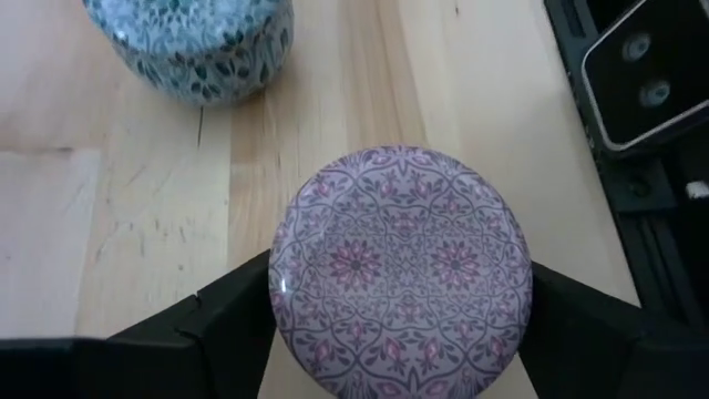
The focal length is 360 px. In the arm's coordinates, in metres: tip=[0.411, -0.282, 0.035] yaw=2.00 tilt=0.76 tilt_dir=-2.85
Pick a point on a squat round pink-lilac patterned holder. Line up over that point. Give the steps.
Squat round pink-lilac patterned holder: pixel (401, 272)
Spot straight below the gripper: (390, 265)
Gap right in the image ≈ -0.004 m
Gap up in the image ≈ -0.009 m
Image right, in the arm's axes = (cos(yaw), sin(yaw)) = (cos(2.00), sin(2.00)) = (-0.416, 0.909)
Image up, in the arm's axes = (-sin(yaw), cos(yaw)) = (-0.909, -0.416)
Move = gap right × image right + gap up × image up = -0.004 × (-0.416, 0.909) + (-0.009) × (-0.909, -0.416) = (0.010, 0.000) m
Target = tip + move = (0.411, -0.282) + (0.010, 0.000) = (0.421, -0.282) m
Length of the move = √(0.010² + 0.000²) = 0.010 m
Lined up to begin with (within 0.02 m)? 0.010 < 0.02, so yes
